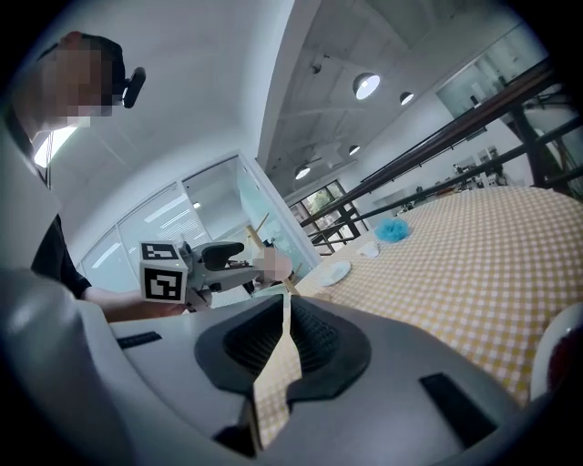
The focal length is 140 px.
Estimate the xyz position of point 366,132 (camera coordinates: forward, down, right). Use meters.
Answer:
(4.762, -4.203, 3.377)

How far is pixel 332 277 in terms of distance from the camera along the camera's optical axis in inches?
20.12

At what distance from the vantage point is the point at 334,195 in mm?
6687

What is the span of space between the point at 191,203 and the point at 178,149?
93.3 centimetres

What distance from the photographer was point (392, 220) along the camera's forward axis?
0.491 metres

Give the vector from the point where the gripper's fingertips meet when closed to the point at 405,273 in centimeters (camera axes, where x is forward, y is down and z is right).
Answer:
(17.6, 6.1, 30.9)

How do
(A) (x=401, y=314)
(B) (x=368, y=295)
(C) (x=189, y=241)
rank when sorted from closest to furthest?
1. (A) (x=401, y=314)
2. (B) (x=368, y=295)
3. (C) (x=189, y=241)

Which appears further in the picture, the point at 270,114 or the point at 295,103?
the point at 295,103

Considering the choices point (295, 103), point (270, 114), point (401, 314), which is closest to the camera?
point (401, 314)

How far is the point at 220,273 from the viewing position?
8.18 inches

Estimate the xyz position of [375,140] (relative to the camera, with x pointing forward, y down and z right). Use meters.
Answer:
(4.950, -3.998, 3.918)

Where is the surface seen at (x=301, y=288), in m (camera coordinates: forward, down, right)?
(0.610, 0.279, 0.062)

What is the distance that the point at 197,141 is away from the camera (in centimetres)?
165.6

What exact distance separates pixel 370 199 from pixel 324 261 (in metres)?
7.628

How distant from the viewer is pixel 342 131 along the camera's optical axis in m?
4.746

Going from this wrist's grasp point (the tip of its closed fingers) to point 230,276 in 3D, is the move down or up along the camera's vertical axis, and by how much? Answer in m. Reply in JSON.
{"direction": "down", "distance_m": 0.025}

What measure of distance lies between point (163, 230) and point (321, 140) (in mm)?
5726

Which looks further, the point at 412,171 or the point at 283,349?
the point at 412,171

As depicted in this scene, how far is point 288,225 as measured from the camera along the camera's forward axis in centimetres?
184.3

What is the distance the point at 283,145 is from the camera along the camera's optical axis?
160.35 inches

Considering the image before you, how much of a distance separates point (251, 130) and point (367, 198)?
7059 millimetres

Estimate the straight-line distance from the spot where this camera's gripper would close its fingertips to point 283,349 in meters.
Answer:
0.361

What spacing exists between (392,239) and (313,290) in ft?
1.183

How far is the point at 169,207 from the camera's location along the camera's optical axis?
56.78 inches

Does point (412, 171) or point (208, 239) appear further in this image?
point (412, 171)

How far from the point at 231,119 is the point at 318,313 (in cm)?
280.3

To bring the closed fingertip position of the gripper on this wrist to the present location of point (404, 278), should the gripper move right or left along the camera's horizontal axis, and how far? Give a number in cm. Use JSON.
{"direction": "right", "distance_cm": 29.4}
